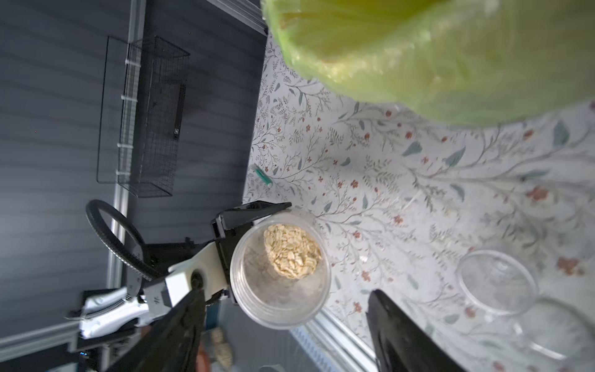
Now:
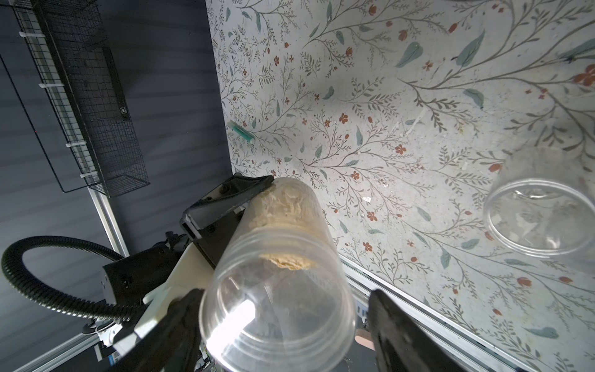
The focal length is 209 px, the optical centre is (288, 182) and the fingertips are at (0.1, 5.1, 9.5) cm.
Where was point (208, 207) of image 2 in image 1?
[237, 213]
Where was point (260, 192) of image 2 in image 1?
[279, 210]
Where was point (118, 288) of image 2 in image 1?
[147, 262]
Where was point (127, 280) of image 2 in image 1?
[154, 260]
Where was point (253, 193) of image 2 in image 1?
[274, 210]
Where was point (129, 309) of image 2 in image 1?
[156, 272]
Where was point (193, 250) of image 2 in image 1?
[213, 247]
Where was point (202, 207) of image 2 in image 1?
[233, 212]
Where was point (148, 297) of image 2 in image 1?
[173, 268]
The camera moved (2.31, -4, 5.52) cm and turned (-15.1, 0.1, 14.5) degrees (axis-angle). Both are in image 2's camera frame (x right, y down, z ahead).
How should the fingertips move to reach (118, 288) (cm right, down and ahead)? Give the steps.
Same point in image 1: (147, 262)
Lens distortion: small
Without the rotation = (147, 262) rotated by (15.1, -0.1, -14.5) degrees = (174, 233)
Disparity in x = 174 - 118 = 56 px
Pixels from centre = 174 - 288 = -114 px
Depth = (focal length * move right - pixels from centre * move ahead) / disparity = (209 * 2.31 - (-114) * 5.52) / 56 = (482.79 - (-629.28)) / 56 = 1112.07 / 56 = 19.9 cm
Right of the camera ~ -16.2 cm
Down from the camera ~ 9.4 cm
Offset = (right, down, depth) - fingertips = (-16.2, 9.4, 19.9) - (0.1, 5.1, 9.5) = (-16.3, 4.3, 10.4) cm
Between the fingers? no
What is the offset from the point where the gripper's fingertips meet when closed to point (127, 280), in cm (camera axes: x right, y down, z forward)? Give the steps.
Same point in image 1: (154, 260)
Lens distortion: small
Without the rotation = (154, 260) rotated by (15.1, -0.1, -14.5) degrees = (179, 230)
Disparity in x = 179 - 127 = 52 px
Pixels from centre = 179 - 288 = -109 px
Depth = (focal length * move right - pixels from centre * move ahead) / disparity = (209 * 2.31 - (-109) * 5.52) / 52 = (482.79 - (-601.68)) / 52 = 1084.47 / 52 = 20.9 cm
Right of the camera ~ -16.1 cm
Down from the camera ~ 9.1 cm
Offset = (right, down, depth) - fingertips = (-16.1, 9.1, 20.9) - (0.1, 5.1, 9.5) = (-16.2, 4.0, 11.4) cm
Between the fingers? no
